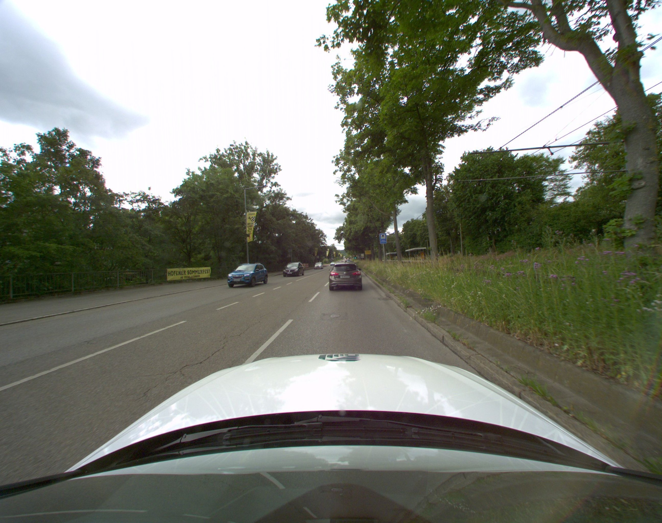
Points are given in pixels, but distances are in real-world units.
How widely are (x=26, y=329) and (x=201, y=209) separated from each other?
73.9 ft

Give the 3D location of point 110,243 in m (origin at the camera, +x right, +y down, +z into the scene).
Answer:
(-15.55, -1.11, 17.09)

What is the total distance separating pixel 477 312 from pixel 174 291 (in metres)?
14.7

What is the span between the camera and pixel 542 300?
10.0 ft

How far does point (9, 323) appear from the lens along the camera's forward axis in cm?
654

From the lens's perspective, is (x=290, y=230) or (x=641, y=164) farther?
(x=290, y=230)

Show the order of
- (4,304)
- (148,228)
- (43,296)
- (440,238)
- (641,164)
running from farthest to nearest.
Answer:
(440,238), (148,228), (43,296), (4,304), (641,164)

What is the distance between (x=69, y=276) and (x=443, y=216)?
4343cm

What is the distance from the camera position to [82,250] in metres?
14.0

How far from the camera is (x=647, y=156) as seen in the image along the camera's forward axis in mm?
3368

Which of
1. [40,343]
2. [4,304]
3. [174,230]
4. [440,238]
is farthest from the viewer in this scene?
[440,238]

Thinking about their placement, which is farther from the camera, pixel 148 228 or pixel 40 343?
pixel 148 228

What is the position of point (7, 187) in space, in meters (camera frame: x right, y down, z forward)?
(-15.68, -3.41, 11.83)

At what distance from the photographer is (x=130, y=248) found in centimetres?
1913

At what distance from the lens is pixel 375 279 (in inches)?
681

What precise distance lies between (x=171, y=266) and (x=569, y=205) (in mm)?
34580

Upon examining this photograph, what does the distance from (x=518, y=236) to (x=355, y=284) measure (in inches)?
861

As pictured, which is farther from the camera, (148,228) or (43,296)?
(148,228)

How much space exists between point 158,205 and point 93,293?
997 cm

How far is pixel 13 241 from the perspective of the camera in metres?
11.6

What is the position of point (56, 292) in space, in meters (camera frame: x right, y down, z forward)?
(-14.37, 1.64, 12.75)

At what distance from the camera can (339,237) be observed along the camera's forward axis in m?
50.3

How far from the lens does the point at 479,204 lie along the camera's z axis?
88.9 ft
